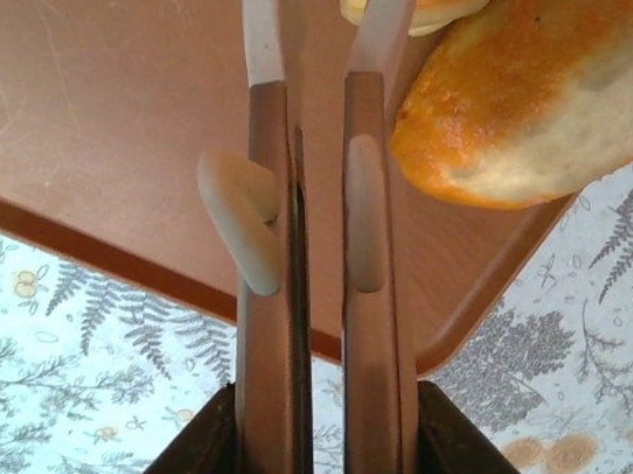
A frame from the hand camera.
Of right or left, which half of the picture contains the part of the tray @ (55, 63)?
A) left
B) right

A) left

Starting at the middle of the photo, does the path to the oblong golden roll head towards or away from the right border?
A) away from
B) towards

B) towards

